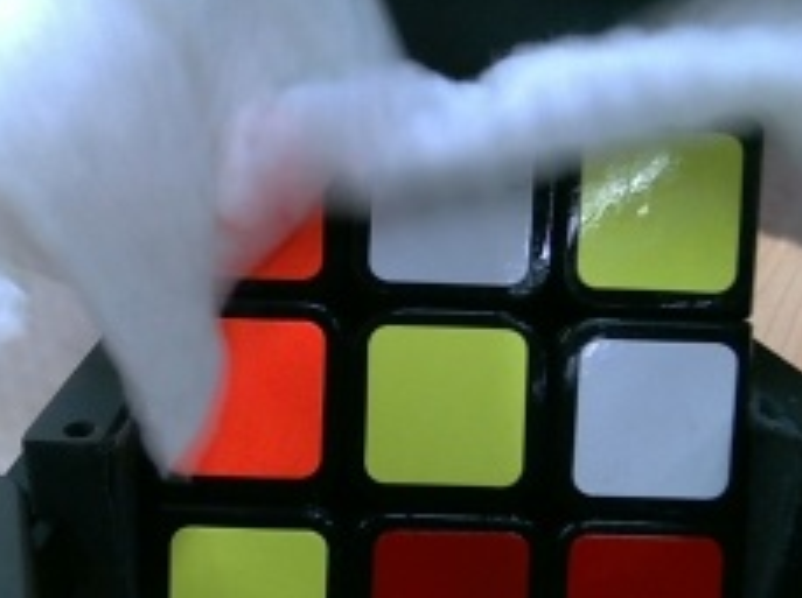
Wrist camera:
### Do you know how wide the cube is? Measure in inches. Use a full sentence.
The real-world width of the cube is close to 0.6 inches.

